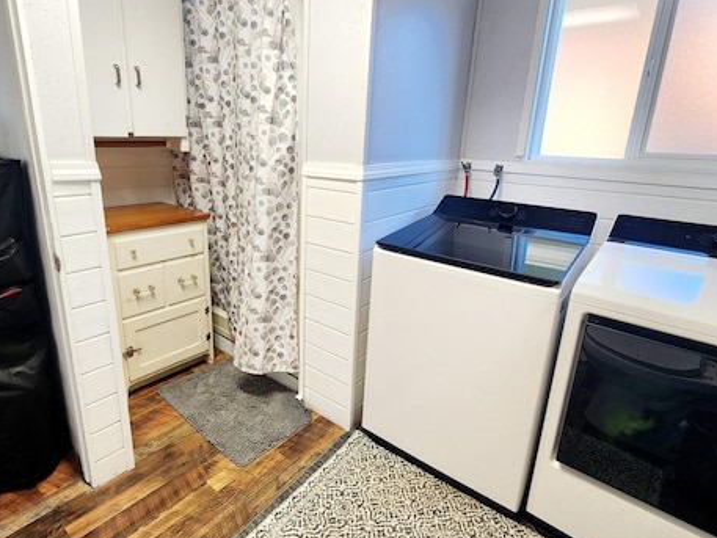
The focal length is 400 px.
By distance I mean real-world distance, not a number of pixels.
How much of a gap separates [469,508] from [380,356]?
2.02ft

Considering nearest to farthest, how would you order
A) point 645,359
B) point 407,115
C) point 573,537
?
point 645,359, point 573,537, point 407,115

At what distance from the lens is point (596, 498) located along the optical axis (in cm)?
133

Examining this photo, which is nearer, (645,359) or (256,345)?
(645,359)

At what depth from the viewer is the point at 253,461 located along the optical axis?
163cm

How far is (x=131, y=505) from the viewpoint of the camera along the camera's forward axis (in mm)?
1395

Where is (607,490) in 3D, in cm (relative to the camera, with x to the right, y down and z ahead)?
(74, 66, 131)

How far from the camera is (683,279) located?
1.33 meters

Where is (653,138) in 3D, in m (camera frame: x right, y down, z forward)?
(1.29, -0.58, 1.85)

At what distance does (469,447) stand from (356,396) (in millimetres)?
533

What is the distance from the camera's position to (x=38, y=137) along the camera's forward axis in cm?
107

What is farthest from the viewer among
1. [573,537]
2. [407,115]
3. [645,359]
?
[407,115]

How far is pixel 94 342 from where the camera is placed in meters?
1.32

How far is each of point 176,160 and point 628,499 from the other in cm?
253

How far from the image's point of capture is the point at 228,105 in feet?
6.41

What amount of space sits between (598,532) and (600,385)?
488 millimetres

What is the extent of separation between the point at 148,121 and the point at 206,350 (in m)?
1.29

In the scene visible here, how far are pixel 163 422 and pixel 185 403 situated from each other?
141 mm

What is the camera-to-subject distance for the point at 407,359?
1.59 meters

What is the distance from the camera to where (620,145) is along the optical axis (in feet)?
6.34

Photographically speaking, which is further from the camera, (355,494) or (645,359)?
(355,494)

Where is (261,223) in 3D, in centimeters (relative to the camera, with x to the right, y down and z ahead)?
(-47, -22, 184)

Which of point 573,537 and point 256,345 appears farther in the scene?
point 256,345
